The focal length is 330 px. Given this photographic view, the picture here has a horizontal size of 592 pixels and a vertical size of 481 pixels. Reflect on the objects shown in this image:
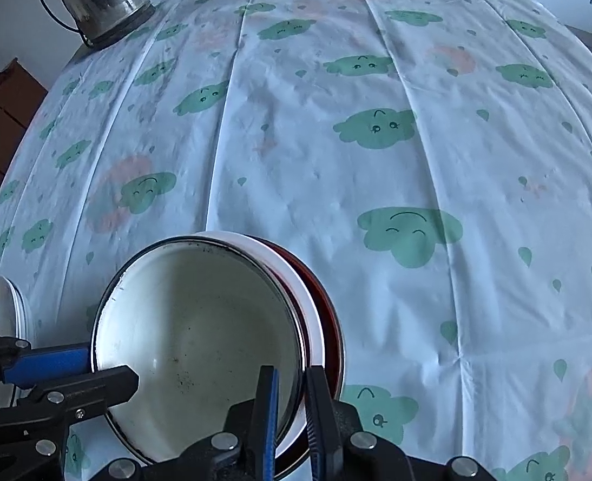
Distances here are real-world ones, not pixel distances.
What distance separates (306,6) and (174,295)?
42.4 cm

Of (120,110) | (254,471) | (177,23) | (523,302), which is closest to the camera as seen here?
(254,471)

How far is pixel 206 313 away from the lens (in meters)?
0.175

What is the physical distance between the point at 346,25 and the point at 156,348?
1.275 feet

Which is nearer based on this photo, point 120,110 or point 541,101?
point 541,101

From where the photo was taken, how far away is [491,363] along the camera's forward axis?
6.40 inches

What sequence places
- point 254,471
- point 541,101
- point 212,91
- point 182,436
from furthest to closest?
point 212,91
point 541,101
point 182,436
point 254,471

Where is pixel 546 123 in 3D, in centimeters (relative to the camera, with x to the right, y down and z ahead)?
(22.4, -11.5, 22.4)

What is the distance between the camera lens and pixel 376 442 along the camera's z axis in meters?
0.071

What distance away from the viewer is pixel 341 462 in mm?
67

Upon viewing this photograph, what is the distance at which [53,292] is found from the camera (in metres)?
0.268

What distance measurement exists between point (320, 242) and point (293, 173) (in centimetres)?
6.4

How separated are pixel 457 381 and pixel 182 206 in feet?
0.785

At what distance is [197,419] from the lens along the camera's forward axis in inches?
6.00

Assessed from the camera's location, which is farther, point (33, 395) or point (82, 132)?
point (82, 132)

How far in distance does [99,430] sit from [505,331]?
301mm

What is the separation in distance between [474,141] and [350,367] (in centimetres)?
19.6

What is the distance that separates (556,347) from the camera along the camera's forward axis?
154mm

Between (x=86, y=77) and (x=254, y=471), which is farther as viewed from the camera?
(x=86, y=77)

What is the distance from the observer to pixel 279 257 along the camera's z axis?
0.142 m

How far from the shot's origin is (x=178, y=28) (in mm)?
450

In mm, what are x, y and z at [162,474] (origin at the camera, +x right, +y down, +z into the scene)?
(-33, 57, 62)

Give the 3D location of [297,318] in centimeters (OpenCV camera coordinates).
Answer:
(0.1, 2.9, 12.2)
